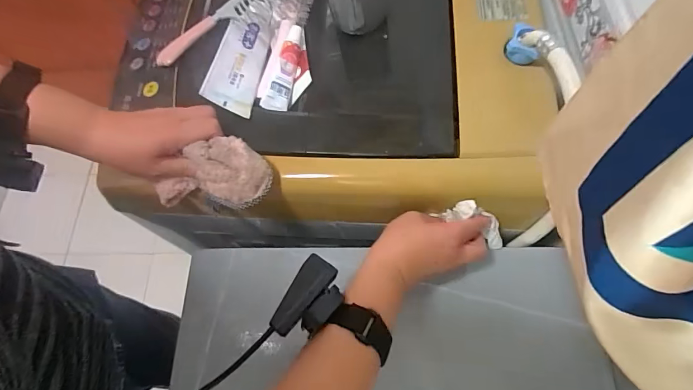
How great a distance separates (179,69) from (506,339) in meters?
0.50

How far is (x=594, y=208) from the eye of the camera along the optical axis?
0.567 ft

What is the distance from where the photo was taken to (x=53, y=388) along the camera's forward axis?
30.4 centimetres

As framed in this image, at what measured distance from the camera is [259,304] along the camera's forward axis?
0.46m

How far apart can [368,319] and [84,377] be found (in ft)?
0.92

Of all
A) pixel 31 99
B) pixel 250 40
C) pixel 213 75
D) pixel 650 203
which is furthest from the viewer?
pixel 250 40

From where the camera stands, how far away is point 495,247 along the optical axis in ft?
1.50

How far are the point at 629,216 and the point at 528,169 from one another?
0.26 metres

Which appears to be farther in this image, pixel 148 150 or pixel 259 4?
pixel 259 4

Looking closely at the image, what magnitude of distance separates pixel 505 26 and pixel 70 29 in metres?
1.17

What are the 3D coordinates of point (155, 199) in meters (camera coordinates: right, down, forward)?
(-0.239, 0.006, 0.478)

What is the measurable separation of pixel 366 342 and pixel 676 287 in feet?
0.67

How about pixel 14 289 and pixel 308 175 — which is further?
pixel 308 175

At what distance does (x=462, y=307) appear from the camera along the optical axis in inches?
17.37

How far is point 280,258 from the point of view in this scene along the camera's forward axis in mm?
470

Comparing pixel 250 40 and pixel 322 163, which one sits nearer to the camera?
pixel 322 163

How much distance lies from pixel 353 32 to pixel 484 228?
27.4 centimetres

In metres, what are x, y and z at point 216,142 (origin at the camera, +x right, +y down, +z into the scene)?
(-0.134, -0.054, 0.394)

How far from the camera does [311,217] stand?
47.6 centimetres

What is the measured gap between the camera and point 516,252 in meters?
0.46

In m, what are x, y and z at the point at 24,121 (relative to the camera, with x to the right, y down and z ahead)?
(-0.284, -0.064, 0.333)

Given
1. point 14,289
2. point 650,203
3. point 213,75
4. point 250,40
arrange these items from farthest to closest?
point 250,40 → point 213,75 → point 14,289 → point 650,203

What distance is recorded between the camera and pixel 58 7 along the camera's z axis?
39.67 inches
